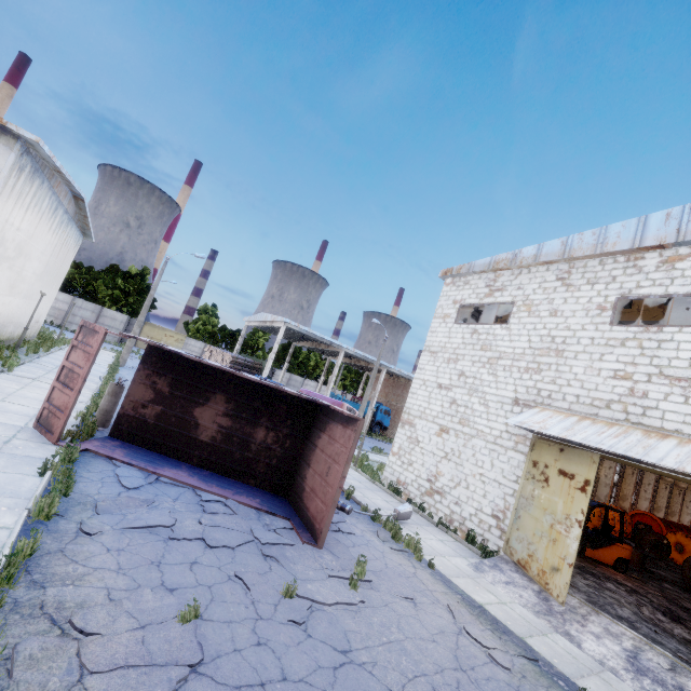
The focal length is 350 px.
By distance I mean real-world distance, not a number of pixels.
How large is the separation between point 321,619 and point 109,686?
3081 mm

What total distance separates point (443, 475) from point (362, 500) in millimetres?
3582

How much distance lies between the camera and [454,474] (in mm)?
13781

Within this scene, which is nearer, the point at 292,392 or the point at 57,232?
the point at 292,392

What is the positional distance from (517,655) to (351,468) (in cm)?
1205

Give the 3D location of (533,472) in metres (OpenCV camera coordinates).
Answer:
(6.14, 4.13, 11.26)

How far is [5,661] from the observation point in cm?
340

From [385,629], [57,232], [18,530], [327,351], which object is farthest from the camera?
[327,351]

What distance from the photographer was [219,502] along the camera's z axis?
861cm

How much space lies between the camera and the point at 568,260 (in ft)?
42.7

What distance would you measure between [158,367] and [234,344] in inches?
1924

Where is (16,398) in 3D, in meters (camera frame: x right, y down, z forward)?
(-10.30, 1.67, 10.83)

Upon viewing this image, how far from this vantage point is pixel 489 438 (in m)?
13.1

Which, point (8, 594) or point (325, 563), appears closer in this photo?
point (8, 594)

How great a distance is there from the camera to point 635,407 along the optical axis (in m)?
9.89

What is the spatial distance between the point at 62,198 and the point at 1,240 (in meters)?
5.70

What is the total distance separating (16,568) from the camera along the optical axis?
4207 mm

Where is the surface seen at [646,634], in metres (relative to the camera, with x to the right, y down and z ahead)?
(7.55, 7.26, 8.68)

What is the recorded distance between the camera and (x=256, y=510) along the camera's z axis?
8.92 metres

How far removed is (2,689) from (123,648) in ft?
3.52

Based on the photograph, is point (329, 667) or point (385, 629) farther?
point (385, 629)

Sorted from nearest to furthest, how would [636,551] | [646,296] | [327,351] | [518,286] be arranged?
1. [646,296]
2. [518,286]
3. [636,551]
4. [327,351]

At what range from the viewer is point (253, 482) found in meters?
10.1
